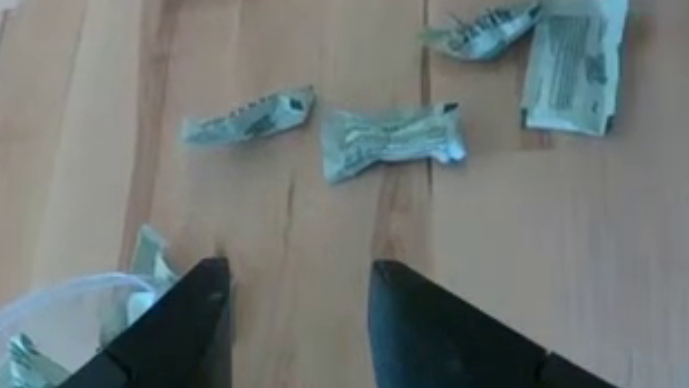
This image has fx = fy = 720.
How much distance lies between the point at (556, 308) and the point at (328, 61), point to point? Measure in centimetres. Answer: 13.5 cm
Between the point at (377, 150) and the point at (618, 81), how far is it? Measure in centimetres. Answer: About 9.0 cm, straight-line.
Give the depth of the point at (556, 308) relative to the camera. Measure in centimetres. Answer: The camera is 25.4 cm from the point at (556, 308).
